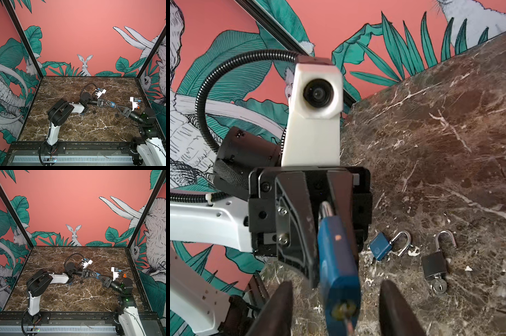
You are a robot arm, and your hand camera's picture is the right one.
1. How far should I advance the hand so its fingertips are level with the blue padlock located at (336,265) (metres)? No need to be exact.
0.01 m
